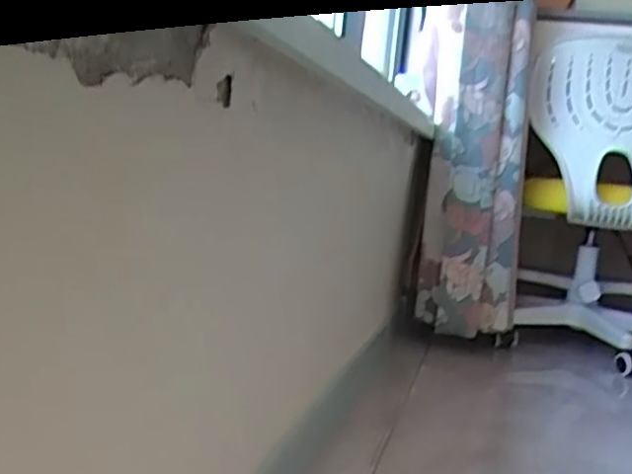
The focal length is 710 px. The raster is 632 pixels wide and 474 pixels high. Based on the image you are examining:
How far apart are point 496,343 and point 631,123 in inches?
23.31

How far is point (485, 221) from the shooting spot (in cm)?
160.9

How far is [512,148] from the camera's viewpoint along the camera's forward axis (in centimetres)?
158.8

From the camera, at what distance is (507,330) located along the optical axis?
164.0 centimetres

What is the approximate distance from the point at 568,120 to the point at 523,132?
0.10m

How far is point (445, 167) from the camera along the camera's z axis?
167.1 cm

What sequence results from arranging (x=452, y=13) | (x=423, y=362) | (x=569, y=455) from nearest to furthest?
(x=569, y=455) < (x=423, y=362) < (x=452, y=13)

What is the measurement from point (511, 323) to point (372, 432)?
70.1 centimetres

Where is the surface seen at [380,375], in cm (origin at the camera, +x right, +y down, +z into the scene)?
(12.3, 26.4, 134.9)

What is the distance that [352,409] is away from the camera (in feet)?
3.72

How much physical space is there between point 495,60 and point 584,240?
0.54 metres

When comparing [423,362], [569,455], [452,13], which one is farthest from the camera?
[452,13]

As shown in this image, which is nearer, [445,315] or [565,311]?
[445,315]

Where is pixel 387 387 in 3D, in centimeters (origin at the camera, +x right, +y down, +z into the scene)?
(13.4, 28.0, 132.0)

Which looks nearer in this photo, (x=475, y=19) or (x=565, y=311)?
(x=475, y=19)

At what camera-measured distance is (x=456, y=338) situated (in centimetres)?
161.0

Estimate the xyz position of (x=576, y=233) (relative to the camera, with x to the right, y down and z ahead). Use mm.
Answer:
(701, -9, 1882)

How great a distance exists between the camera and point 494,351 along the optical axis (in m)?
1.65

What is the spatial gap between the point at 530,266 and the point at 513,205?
24.8 centimetres

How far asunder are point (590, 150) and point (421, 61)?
37.79 inches

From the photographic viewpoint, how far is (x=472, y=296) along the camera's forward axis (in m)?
1.59

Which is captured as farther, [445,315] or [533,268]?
[533,268]

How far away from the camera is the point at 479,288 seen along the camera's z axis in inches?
63.61
